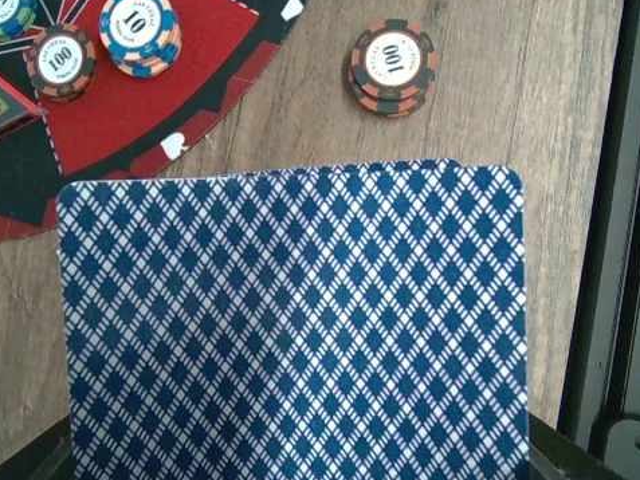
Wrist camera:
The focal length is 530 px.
camera range to the spot at (310, 385) (inches): 2.7
the spot at (560, 392) z-depth (inches): 10.0
range to the spot at (549, 317) (inches): 10.1
the spot at (497, 460) depth estimate (inches): 2.7
farther-by the spot at (283, 97) vs the spot at (482, 187) (inches): 8.0
